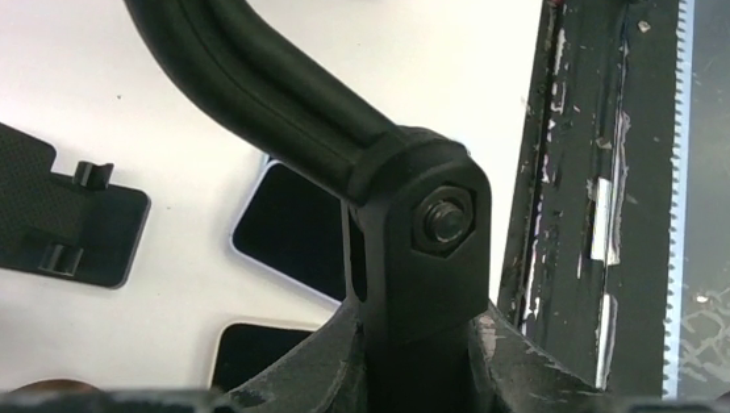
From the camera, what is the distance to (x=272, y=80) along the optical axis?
0.277 ft

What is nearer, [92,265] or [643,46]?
[92,265]

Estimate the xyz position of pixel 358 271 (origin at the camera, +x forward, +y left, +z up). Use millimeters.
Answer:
(100, 1, -11)

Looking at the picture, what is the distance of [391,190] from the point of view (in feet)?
0.282

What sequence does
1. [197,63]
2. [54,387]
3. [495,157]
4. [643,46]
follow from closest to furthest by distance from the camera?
[197,63] < [54,387] < [495,157] < [643,46]

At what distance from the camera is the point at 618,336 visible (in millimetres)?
411

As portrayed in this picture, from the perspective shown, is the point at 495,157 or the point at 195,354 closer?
the point at 195,354

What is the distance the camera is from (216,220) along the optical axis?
41.8cm

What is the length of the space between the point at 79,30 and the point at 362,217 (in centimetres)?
44.0

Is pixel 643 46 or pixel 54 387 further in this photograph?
pixel 643 46

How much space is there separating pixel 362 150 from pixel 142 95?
1.287ft

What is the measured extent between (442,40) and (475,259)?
1.354 ft

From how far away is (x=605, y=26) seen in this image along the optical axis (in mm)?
494

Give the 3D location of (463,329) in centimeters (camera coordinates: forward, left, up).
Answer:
(10.0, -1.8, -2.2)

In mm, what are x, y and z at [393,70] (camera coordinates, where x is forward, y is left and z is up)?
(465, -25, 111)

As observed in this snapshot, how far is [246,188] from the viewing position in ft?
1.398

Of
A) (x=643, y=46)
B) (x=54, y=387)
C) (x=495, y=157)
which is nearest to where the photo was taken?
(x=54, y=387)

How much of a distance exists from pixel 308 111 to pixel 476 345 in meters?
0.048

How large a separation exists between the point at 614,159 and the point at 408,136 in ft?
1.365

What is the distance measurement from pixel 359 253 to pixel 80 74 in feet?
1.364

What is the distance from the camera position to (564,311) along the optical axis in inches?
16.37

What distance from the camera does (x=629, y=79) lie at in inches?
18.84

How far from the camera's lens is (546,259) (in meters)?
0.427
